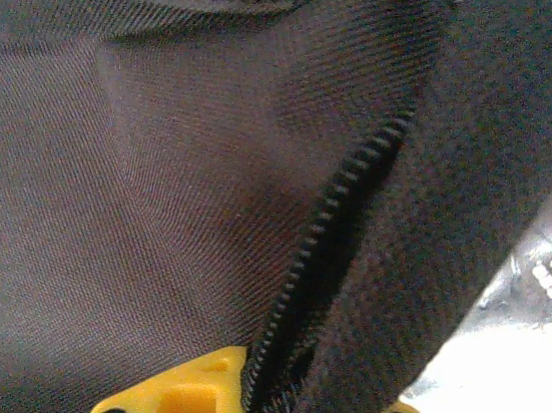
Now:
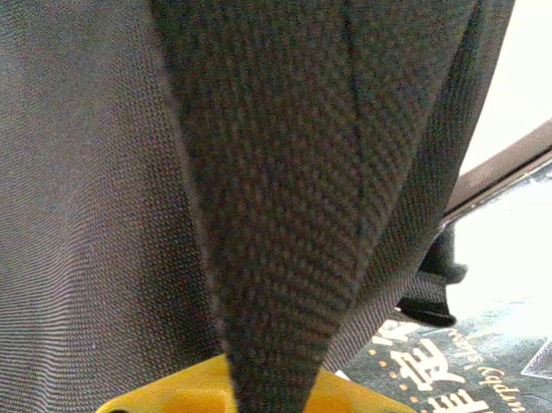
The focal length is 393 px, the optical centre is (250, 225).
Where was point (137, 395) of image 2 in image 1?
on the gripper
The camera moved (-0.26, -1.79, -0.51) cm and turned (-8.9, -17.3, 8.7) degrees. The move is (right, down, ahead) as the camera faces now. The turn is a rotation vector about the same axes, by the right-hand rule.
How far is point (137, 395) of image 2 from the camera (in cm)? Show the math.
Match in image 1: it moves with the camera, so can't triangulate
Estimated depth ≈ 6.9 cm
